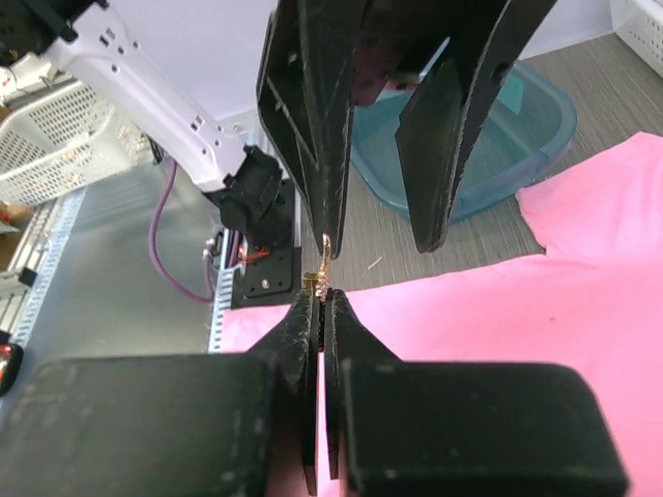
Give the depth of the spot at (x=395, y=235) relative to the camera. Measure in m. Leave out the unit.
0.531

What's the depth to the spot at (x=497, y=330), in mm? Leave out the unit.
424

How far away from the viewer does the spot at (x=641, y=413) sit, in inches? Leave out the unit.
13.8

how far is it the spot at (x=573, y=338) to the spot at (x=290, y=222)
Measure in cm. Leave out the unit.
37.3

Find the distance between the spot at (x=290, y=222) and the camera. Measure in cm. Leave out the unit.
58.2

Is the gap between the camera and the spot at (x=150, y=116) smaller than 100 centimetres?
Yes

